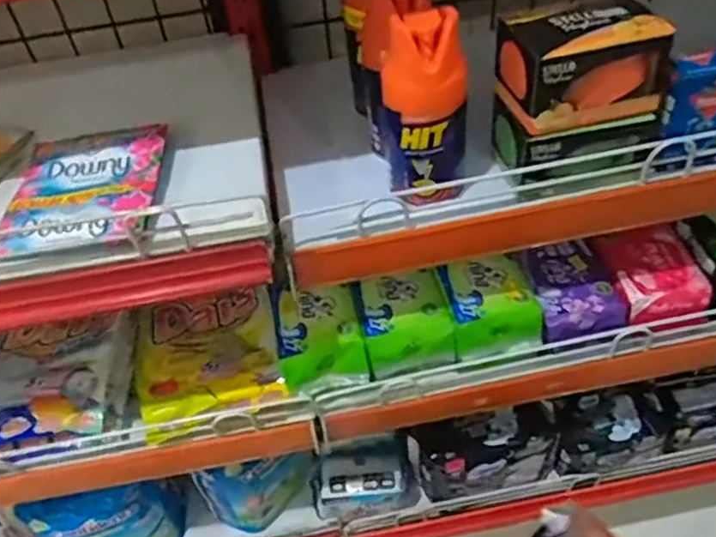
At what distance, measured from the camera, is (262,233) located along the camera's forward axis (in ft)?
1.540

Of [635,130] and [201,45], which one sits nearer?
[635,130]

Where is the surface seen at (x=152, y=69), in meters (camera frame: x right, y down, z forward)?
(-0.220, -0.213, 0.688)

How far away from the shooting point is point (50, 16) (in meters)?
0.682

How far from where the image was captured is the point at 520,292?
0.633 m

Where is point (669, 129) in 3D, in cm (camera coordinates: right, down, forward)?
(24.7, -11.0, 51.8)

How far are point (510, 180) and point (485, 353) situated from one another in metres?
0.193

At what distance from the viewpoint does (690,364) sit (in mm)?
686

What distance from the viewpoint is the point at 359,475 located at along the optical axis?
0.817 metres

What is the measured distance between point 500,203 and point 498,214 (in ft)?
0.033

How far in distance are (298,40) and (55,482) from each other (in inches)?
21.88

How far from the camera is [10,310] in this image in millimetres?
481

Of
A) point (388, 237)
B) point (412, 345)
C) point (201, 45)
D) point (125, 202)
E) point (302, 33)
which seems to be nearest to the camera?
point (125, 202)

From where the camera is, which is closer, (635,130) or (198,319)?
(635,130)

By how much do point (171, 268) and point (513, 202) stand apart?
0.904 ft

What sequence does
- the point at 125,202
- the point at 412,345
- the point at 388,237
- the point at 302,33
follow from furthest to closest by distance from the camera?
1. the point at 302,33
2. the point at 412,345
3. the point at 388,237
4. the point at 125,202

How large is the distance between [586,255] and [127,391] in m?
0.490

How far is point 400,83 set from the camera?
1.549 feet

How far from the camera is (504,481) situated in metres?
0.820

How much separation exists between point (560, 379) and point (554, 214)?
0.206 metres

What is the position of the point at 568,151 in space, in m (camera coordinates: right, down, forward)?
(0.164, -0.091, 0.506)

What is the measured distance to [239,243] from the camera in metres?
0.472

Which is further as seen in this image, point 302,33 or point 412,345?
point 302,33
